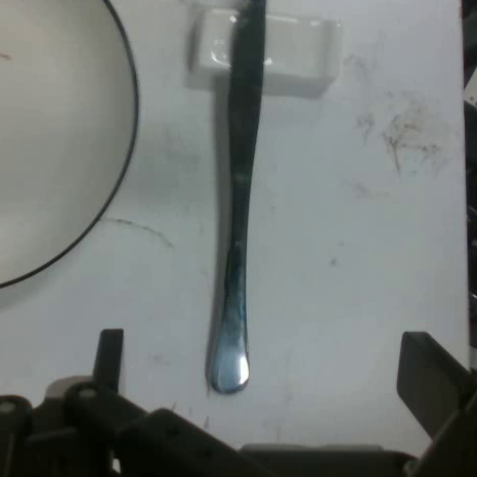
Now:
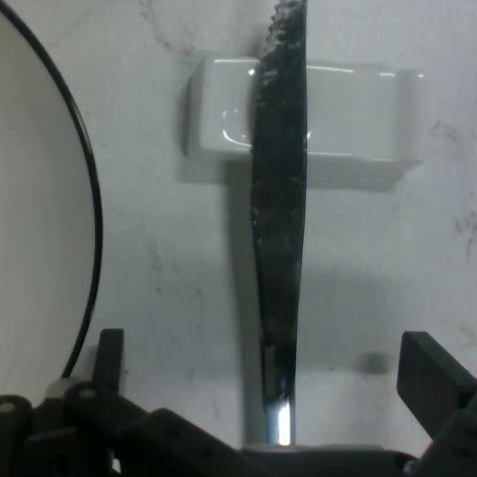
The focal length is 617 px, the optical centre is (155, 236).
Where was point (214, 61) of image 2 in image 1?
[211, 11]
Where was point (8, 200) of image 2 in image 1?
[80, 95]
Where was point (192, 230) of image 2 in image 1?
[192, 119]
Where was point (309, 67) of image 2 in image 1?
[268, 17]
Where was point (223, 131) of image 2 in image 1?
[213, 56]
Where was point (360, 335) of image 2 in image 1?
[293, 187]
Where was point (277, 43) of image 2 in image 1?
[249, 2]
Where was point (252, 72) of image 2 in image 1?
[234, 19]
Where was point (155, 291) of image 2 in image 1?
[167, 156]
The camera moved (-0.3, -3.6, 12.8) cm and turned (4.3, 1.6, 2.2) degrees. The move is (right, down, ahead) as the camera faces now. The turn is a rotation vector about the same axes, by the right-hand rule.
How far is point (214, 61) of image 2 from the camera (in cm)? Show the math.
Match in image 1: (211, 11)
Lens distortion: small
Without the rotation = (211, 11) rotated by (-4.3, -1.6, -2.2) degrees = (185, 61)
Shift in x = 185 - 214 = -29 px
Pixels from centre = 185 - 155 = 30 px
Depth = (focal length · move right - pixels from centre · move ahead) / shift = (617 · (-0.3) - 30 · 12.8) / (-29) = (-185.1 - 384) / (-29) = -569.1 / (-29) = 19.6 cm
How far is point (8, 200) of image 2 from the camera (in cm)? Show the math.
Match in image 1: (80, 95)
Lens distortion: small
Without the rotation = (80, 95) rotated by (-4.3, -1.6, -2.2) degrees = (59, 146)
Shift in y = 146 - 200 = -54 px
Pixels from centre = 146 - 236 = -90 px
Depth = (focal length · move down - pixels from centre · move ahead) / shift = (617 · (-3.6) - (-90) · 12.8) / (-54) = (-2221.2 - (-1152)) / (-54) = -1069.2 / (-54) = 19.8 cm
